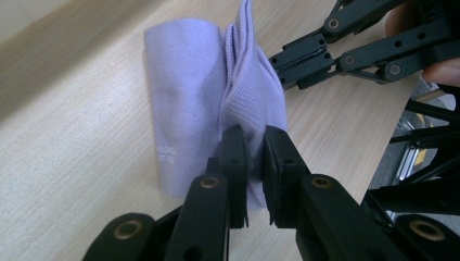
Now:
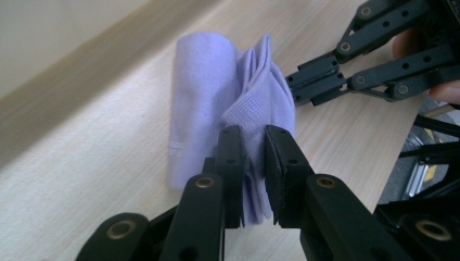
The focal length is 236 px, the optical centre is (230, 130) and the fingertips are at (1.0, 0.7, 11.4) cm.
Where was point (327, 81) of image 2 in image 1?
[313, 61]
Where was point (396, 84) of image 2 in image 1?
[387, 64]
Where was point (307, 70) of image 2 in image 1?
[292, 50]
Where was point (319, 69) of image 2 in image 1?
[305, 48]
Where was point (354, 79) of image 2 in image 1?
[342, 60]
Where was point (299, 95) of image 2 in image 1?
[284, 77]
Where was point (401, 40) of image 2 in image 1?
[395, 16]
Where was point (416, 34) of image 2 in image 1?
[409, 8]
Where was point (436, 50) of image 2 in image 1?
[432, 26]
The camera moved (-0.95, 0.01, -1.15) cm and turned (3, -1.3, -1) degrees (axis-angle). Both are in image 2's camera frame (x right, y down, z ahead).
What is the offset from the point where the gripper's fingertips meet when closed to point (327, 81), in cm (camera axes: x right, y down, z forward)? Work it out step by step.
Match in image 1: (313, 61)
Lens distortion: small
Without the rotation = (313, 61) rotated by (-3, 1.3, 1) degrees = (319, 75)
Shift in x = 319 - 327 = -8 px, too small to triangulate
Depth ≈ 14.3 cm
Right of the camera = (x - centre x) × depth / focal length = (327 - 230) × 14.3 / 236 = 5.9 cm
Down from the camera = (y - centre y) × depth / focal length = (81 - 130) × 14.3 / 236 = -3.0 cm
From the fingertips = (right, down, depth) - fingertips = (5.9, -3.0, 14.3) - (1.0, 0.7, 11.4) = (4.9, -3.7, 2.9) cm
Is that point where the fingertips would close? no
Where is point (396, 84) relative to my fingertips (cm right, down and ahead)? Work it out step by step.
Match in image 1: (387, 64)
Lens distortion: small
Without the rotation = (387, 64) rotated by (-3, 1.3, 1) degrees = (394, 79)
Shift in y = 79 - 84 = -5 px, too small to triangulate
Depth ≈ 13.2 cm
Right of the camera = (x - centre x) × depth / focal length = (396 - 230) × 13.2 / 236 = 9.3 cm
Down from the camera = (y - centre y) × depth / focal length = (84 - 130) × 13.2 / 236 = -2.6 cm
From the fingertips = (right, down, depth) - fingertips = (9.3, -2.6, 13.2) - (1.0, 0.7, 11.4) = (8.3, -3.3, 1.8) cm
Is that point where the fingertips would close? no
